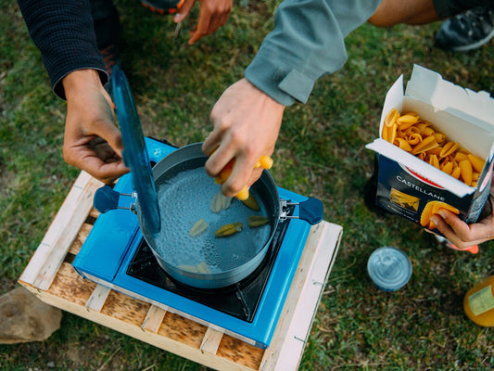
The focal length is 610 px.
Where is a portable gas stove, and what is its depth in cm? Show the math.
Position in the image: (206, 307)
Edges: (83, 244), (285, 294)
Size in pixels = √((285 - 83)² + (294 - 244)²) = 208 px
Physical size ≈ 32.0 cm
Distance from the camera = focal length · physical size / size in pixels = 610 · 32.0 / 208 = 93.8 cm
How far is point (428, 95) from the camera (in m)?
1.01
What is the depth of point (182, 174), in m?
0.97
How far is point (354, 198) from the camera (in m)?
1.28
